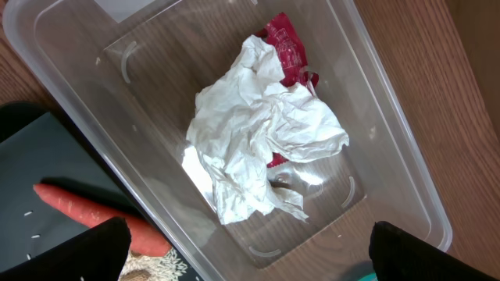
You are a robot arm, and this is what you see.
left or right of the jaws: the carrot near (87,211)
left
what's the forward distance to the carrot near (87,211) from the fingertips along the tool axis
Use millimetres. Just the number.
106
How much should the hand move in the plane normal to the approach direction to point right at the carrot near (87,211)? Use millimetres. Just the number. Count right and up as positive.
-148, -86
